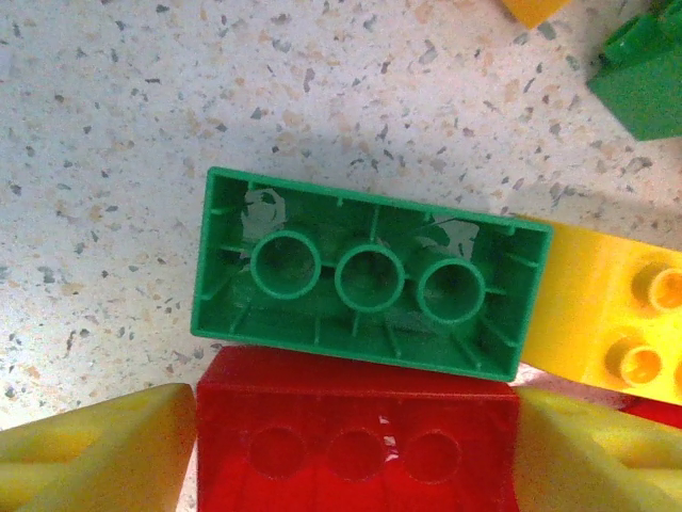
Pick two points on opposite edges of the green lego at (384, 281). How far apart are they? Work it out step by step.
Physical span ≈ 6.3 cm
Edge pixels: (199, 250), (532, 307)
Apparent span = √((532 − 199)² + (307 − 250)²) = 338 px
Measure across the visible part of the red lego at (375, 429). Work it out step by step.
Physical span ≈ 6.5 cm
Edge pixels: (198, 429), (515, 429)
Apparent span = 515 − 198 = 317 px
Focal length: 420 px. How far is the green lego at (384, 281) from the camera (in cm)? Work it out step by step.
Distance = focal length × physical span ÷ apparent span = 420 × 6.3 ÷ 338 = 7.8 cm
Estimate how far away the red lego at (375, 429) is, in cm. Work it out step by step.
Distance = focal length × physical span ÷ apparent span = 420 × 6.5 ÷ 317 = 8.6 cm
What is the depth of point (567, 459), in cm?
6.6
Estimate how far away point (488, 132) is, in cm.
9.6
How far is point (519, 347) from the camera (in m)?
0.080
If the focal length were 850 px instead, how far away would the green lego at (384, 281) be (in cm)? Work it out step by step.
Distance = focal length × physical span ÷ apparent span = 850 × 6.3 ÷ 338 = 15.8 cm
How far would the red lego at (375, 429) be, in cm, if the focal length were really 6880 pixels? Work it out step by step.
Distance = focal length × physical span ÷ apparent span = 6880 × 6.5 ÷ 317 = 141.1 cm
